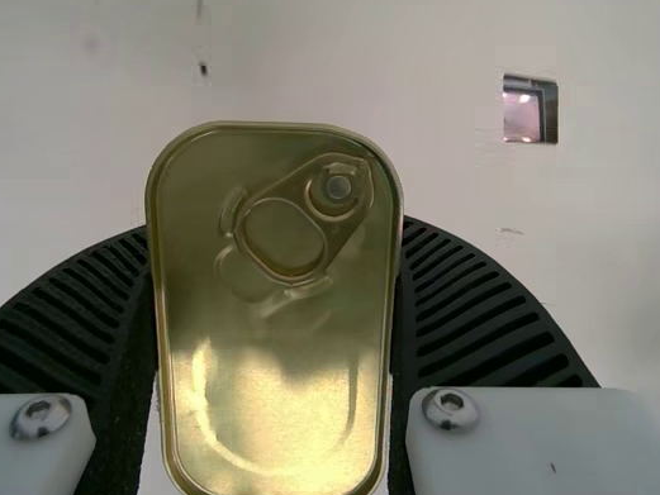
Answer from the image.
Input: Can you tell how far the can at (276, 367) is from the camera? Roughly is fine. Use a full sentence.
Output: The can at (276, 367) sits 4 in from the camera.
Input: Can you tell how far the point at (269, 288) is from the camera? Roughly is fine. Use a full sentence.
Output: The point at (269, 288) sits 4 in from the camera.
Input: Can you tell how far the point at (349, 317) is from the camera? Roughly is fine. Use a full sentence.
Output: The point at (349, 317) sits 4 in from the camera.
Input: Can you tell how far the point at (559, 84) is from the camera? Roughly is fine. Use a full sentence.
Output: The point at (559, 84) sits 16 in from the camera.
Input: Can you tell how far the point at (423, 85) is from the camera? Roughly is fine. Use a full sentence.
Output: The point at (423, 85) sits 13 in from the camera.
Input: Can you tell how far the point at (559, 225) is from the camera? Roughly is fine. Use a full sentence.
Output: The point at (559, 225) sits 16 in from the camera.
